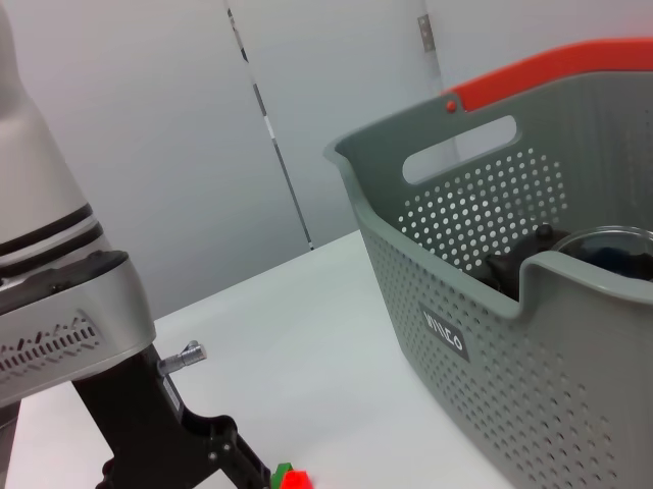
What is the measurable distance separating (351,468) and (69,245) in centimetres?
25.1

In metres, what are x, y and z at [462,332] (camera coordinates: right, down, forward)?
(0.071, 0.047, 0.340)

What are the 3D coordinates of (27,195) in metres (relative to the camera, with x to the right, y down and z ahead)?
(-0.145, -0.025, 0.296)

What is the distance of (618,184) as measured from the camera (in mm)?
543

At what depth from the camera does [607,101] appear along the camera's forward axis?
1.683 feet

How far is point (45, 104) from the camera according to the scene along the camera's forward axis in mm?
782

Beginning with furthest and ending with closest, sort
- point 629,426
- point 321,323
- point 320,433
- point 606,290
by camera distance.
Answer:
1. point 321,323
2. point 320,433
3. point 629,426
4. point 606,290

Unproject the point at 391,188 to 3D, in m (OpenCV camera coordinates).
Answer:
(0.049, -0.050, 0.519)

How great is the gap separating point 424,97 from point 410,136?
371mm

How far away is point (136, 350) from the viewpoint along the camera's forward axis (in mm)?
311

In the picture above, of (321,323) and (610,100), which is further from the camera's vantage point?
(321,323)

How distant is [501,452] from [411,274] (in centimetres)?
11.6

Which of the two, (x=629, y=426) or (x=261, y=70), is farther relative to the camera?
(x=261, y=70)

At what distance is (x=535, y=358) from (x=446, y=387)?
13.8 cm

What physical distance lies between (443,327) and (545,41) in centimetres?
35.7

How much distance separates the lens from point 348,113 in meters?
0.86

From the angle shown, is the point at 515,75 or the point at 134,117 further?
the point at 134,117

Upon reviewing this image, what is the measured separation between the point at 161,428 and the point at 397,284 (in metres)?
0.18

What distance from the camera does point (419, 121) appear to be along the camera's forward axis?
0.52m

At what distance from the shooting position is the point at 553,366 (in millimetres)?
267

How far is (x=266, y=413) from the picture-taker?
1.730ft

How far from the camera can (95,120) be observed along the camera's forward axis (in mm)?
801

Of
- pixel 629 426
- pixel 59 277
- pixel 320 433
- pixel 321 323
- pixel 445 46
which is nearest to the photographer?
pixel 629 426
